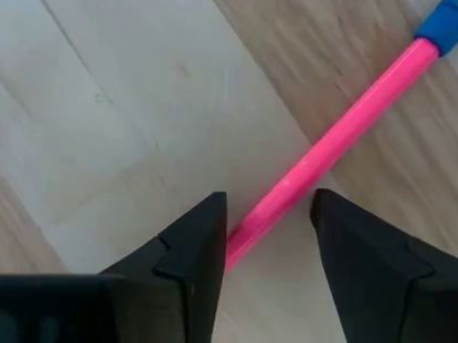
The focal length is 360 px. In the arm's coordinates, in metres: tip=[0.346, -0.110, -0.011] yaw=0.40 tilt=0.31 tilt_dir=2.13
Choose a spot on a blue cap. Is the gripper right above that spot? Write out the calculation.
Blue cap: pixel (455, 18)
Where the gripper would land: (274, 209)
Offset right in the image: about 0.046 m
Offset up in the image: about 0.052 m
Image right, in the arm's axes = (cos(yaw), sin(yaw)) = (cos(0.40), sin(0.40)) = (0.921, 0.389)
Image up, in the arm's axes = (-sin(yaw), cos(yaw)) = (-0.389, 0.921)
Move = offset right * image right + offset up * image up = 0.046 * (0.921, 0.389) + 0.052 * (-0.389, 0.921) = (0.022, 0.066) m
Target = tip + move = (0.346, -0.110) + (0.022, 0.066) = (0.368, -0.044) m
Distance to move = sqrt(0.022^2 + 0.066^2) = 0.070 m
Lined up (within 0.02 m)? 0.070 >= 0.02, so no
